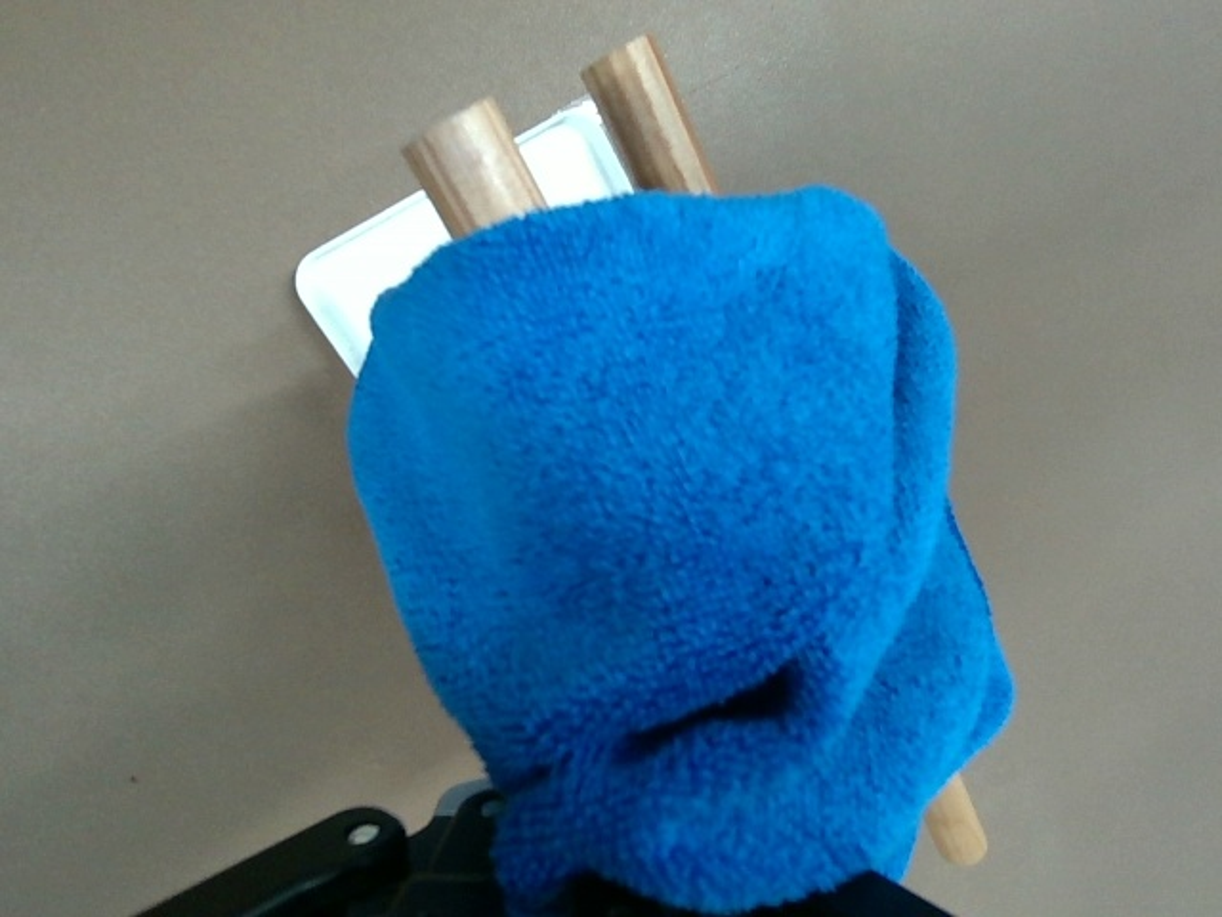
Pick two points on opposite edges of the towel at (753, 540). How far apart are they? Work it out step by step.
Physical size ≈ 8.4 cm
Edge pixels: (396, 603), (951, 506)
Size in pixels = √((951 - 396)² + (603 - 506)²) = 563 px
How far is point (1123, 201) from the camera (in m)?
0.321
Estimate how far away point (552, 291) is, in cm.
9.5
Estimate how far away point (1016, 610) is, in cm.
34.7
